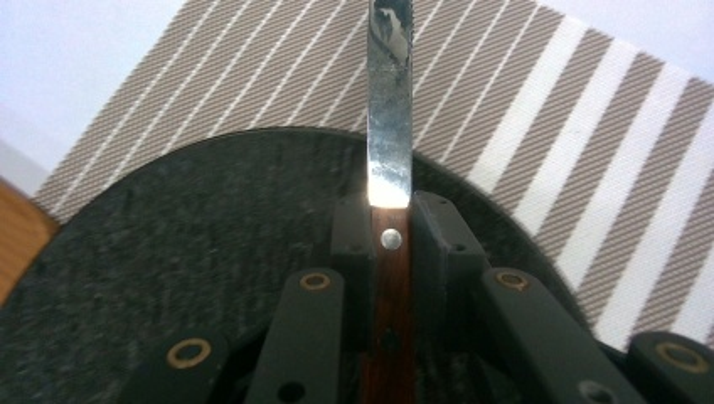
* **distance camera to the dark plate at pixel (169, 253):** 130 mm.
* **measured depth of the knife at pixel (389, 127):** 99 mm.
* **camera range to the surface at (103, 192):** 129 mm.
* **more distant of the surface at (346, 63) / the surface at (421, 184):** The surface at (346, 63).
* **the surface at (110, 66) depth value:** 167 mm.
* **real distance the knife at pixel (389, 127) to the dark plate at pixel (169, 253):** 91 mm.
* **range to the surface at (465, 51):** 159 mm.
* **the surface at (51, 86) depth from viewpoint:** 166 mm.
